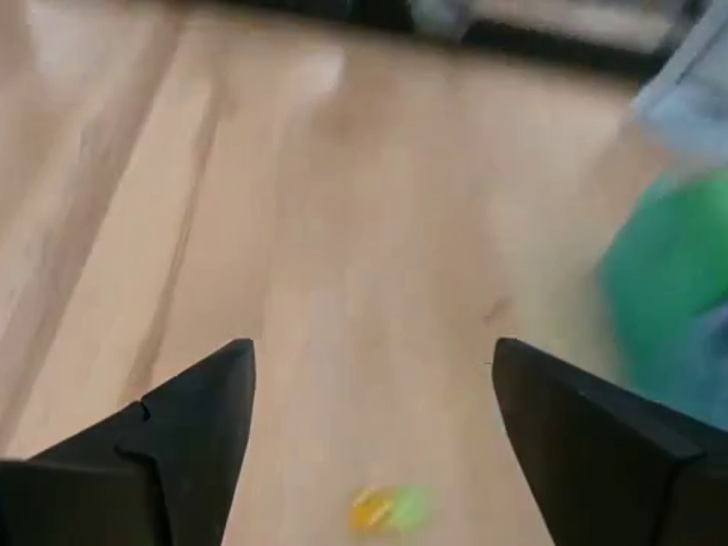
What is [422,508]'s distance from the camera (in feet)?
0.694

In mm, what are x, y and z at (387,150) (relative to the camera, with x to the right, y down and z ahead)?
(17, -92, 372)

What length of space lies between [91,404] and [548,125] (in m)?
0.422

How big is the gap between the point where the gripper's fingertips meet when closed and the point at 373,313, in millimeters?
162

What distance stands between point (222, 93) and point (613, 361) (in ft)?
1.063

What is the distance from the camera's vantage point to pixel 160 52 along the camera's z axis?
0.388 meters

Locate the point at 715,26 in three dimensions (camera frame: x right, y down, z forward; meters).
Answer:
(0.273, -0.192, 0.406)

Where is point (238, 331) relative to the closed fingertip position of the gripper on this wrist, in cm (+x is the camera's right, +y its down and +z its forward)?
(-6.5, 1.0, 13.4)

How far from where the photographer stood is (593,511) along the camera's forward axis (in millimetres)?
75

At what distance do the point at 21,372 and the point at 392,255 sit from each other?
0.202 m

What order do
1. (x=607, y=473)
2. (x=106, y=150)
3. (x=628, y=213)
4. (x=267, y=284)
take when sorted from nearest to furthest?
1. (x=607, y=473)
2. (x=267, y=284)
3. (x=106, y=150)
4. (x=628, y=213)

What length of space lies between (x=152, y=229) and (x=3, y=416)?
12.0 cm

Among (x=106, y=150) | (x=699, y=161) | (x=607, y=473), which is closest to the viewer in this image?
(x=607, y=473)

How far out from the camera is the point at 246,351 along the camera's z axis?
3.85 inches

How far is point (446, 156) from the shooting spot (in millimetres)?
386

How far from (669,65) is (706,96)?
39 millimetres

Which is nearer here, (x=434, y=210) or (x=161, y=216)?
(x=161, y=216)

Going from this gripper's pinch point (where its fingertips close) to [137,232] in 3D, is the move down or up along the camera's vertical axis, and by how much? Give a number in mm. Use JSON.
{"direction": "up", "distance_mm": 42}

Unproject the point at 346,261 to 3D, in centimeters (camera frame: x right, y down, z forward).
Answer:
(-1.1, -0.7, 29.2)

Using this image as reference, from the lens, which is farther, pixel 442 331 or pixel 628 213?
pixel 628 213

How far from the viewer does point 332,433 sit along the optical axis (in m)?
0.223

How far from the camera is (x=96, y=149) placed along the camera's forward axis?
30.1 centimetres

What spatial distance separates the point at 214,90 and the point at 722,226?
0.334 m

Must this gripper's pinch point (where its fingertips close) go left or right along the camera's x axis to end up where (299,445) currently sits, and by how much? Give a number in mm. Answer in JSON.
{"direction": "left", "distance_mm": 30}

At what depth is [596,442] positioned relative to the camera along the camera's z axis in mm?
74

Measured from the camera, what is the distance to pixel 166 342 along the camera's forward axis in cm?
23.0

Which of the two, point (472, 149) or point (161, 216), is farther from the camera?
point (472, 149)
